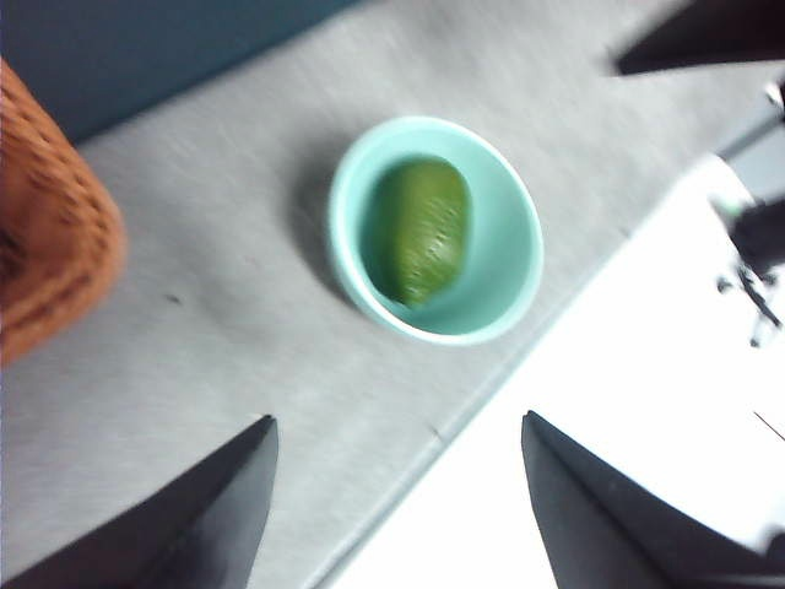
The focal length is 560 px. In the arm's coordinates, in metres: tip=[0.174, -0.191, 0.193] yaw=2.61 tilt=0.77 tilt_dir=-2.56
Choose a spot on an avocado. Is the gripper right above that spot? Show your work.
Avocado: pixel (423, 228)
Where the gripper would land: (266, 456)
Gap right in the image ≈ 0.064 m
Gap up in the image ≈ 0.113 m
Image right, in the arm's axes = (cos(yaw), sin(yaw)) = (cos(2.61), sin(2.61)) = (-0.862, 0.507)
Image up, in the arm's axes = (-sin(yaw), cos(yaw)) = (-0.507, -0.862)
Move = gap right · image right + gap up · image up = 0.064 · (-0.862, 0.507) + 0.113 · (-0.507, -0.862) = (-0.112, -0.065) m
Target = tip + move = (0.174, -0.191) + (-0.112, -0.065) = (0.062, -0.256) m
Length of the move = √((-0.112)² + (-0.065)²) = 0.129 m
Lined up (within 0.02 m)? 0.129 ≥ 0.02, so no
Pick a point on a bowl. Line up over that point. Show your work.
Bowl: pixel (509, 246)
Where the gripper would land: (266, 456)
Gap right in the image ≈ 0.124 m
Gap up in the image ≈ 0.116 m
Image right, in the arm's axes = (cos(yaw), sin(yaw)) = (cos(2.61), sin(2.61)) = (-0.862, 0.507)
Image up, in the arm's axes = (-sin(yaw), cos(yaw)) = (-0.507, -0.862)
Move = gap right · image right + gap up · image up = 0.124 · (-0.862, 0.507) + 0.116 · (-0.507, -0.862) = (-0.166, -0.037) m
Target = tip + move = (0.174, -0.191) + (-0.166, -0.037) = (0.008, -0.228) m
Length of the move = √((-0.166)² + (-0.037)²) = 0.170 m
Lined up before the move (within 0.02 m)? 0.170 ≥ 0.02, so no
